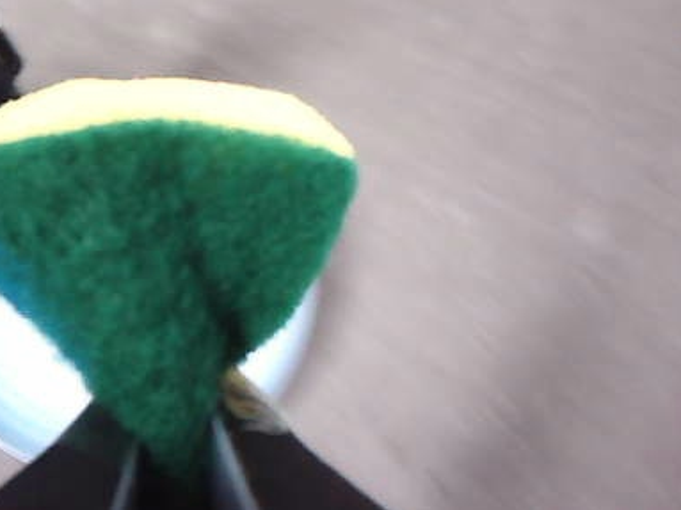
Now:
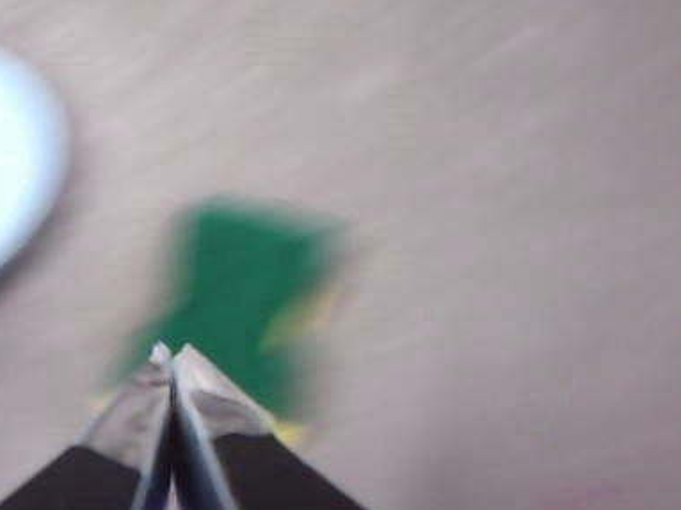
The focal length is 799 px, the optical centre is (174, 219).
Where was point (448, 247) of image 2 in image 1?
[671, 434]
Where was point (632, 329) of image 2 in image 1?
out of view
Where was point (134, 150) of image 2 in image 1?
[368, 278]
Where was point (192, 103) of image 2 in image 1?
[426, 233]
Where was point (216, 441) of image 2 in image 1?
on the gripper
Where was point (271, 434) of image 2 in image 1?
on the gripper
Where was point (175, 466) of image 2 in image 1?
on the gripper
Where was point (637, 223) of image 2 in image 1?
out of view
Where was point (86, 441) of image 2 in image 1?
on the gripper
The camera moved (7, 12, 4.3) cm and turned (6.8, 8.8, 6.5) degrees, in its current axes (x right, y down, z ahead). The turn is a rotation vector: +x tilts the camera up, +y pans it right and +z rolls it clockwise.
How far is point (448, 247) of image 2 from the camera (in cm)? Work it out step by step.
Match in image 1: (671, 434)
Lens distortion: small
Corrected for the turn = (671, 434) rotated by (-6.8, -8.8, -6.5) degrees = (553, 468)
Parallax in y = 468 - 247 = 221 px
Pixels from centre = 468 - 219 = 249 px
Depth = (focal length * move down - pixels from centre * move ahead) / parallax = (799 * 12 - 249 * 4.3) / 221 = (9588 - 1070.7) / 221 = 8517.3 / 221 = 38.5 cm
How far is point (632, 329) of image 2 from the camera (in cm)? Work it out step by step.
Match in image 1: out of view, so can't triangulate
Depth by eye: about 35.7 cm
